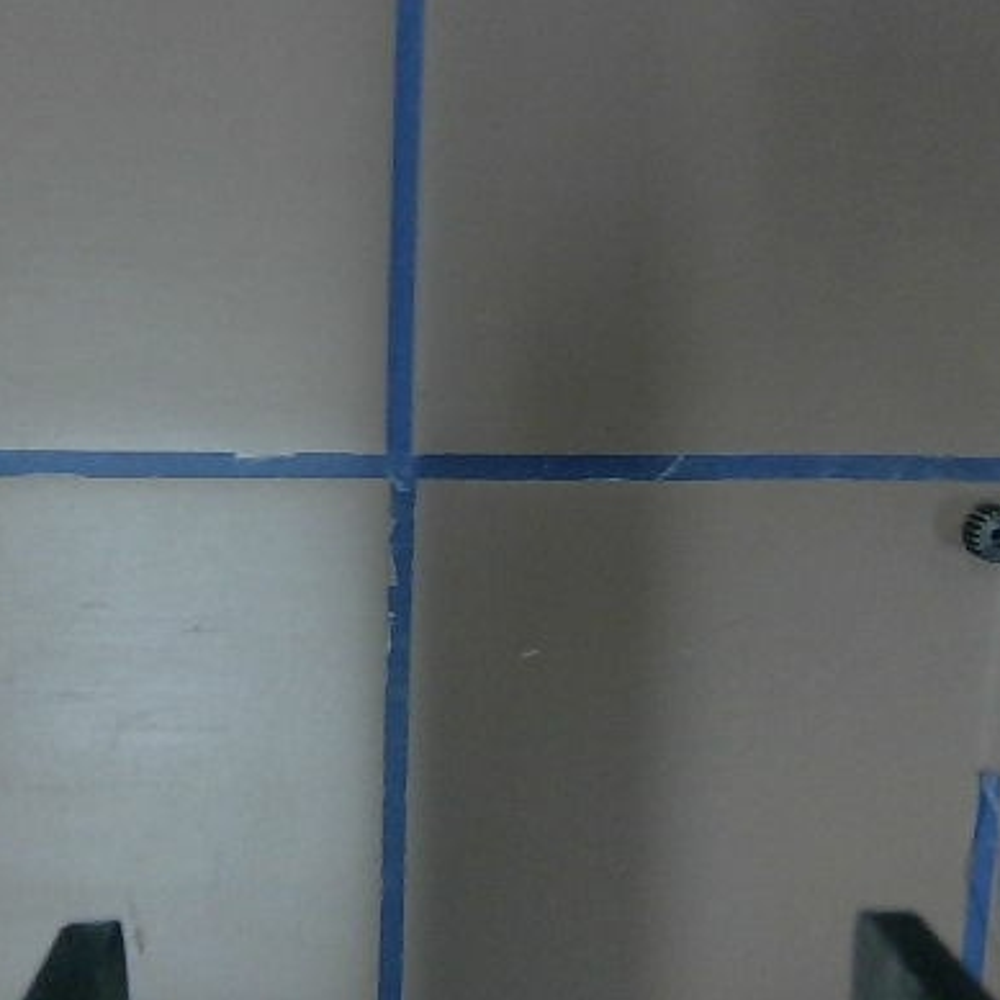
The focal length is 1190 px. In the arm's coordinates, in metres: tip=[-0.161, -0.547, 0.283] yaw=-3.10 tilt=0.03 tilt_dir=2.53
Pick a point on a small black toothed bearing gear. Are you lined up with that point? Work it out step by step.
Small black toothed bearing gear: pixel (991, 533)
Going straight down, the gripper lands at: (411, 560)
Error right in the image ≈ 0.223 m
Error up in the image ≈ 0.008 m
Image right, in the arm's axes = (cos(yaw), sin(yaw)) = (cos(-3.10), sin(-3.10)) = (-0.999, -0.042)
Image up, in the arm's axes = (-sin(yaw), cos(yaw)) = (0.042, -0.999)
Move = error right * image right + error up * image up = 0.223 * (-0.999, -0.042) + 0.008 * (0.042, -0.999) = (-0.222, -0.017) m
Target = tip + move = (-0.161, -0.547) + (-0.222, -0.017) = (-0.383, -0.564) m
Length of the move = sqrt((-0.222)^2 + (-0.017)^2) = 0.223 m
Lined up (within 0.02 m)? 0.223 >= 0.02, so no
